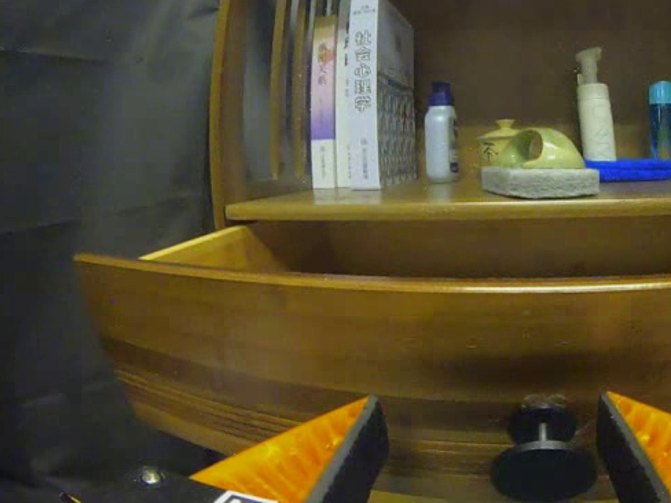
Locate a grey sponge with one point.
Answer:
(541, 182)

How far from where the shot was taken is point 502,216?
29.3cm

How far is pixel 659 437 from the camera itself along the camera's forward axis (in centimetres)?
9.3

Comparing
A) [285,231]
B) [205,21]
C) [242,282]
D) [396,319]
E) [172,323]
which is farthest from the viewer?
[205,21]

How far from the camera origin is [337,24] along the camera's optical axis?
48.6 centimetres

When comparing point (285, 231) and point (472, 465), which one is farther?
point (285, 231)

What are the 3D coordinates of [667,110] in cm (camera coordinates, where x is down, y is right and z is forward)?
(-20.3, 40.1, 42.1)

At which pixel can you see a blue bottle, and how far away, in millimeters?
(663, 121), 430 millimeters

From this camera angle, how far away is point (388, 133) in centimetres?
50.4

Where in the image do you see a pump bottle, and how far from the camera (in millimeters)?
(596,107), 464 millimeters

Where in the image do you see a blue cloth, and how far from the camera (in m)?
(634, 168), 0.401 m

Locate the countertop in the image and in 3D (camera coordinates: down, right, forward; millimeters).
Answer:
(369,204), at (-41, 25, 340)

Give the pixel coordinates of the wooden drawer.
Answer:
(534, 333)

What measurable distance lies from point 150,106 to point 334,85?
1.908ft

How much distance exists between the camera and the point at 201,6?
0.898 meters

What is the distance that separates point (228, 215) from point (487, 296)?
0.972ft

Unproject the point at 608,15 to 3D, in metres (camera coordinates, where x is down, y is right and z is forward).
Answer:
(-0.409, 0.378, 0.491)

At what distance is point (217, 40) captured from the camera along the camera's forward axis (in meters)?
0.352

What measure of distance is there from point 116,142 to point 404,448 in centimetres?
92.2

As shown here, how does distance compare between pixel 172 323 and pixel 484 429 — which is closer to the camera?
pixel 484 429

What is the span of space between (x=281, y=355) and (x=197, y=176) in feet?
2.835

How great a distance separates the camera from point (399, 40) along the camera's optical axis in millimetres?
513

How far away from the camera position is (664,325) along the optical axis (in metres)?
0.121
